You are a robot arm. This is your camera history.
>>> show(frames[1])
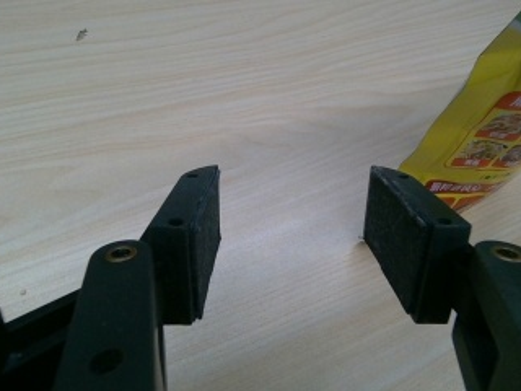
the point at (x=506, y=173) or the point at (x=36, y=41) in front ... the point at (x=506, y=173)
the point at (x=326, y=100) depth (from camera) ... 24 cm
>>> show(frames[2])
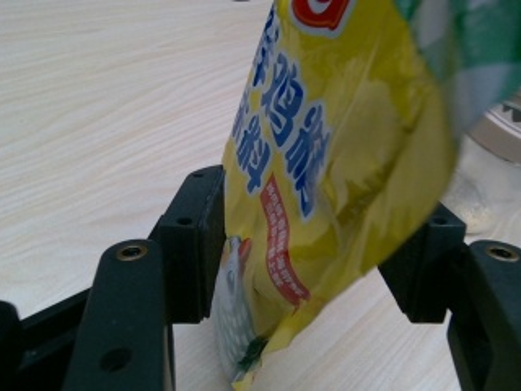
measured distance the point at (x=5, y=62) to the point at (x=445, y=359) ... 42 cm
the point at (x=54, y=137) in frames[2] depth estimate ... 27 cm
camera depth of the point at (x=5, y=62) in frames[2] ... 32 cm
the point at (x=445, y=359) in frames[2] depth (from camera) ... 21 cm
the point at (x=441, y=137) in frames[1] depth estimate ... 11 cm
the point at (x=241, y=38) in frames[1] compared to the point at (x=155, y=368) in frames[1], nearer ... the point at (x=155, y=368) in frames[1]
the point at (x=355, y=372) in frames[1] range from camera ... 14 cm
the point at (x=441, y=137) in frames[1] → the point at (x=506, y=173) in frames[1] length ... 4 cm
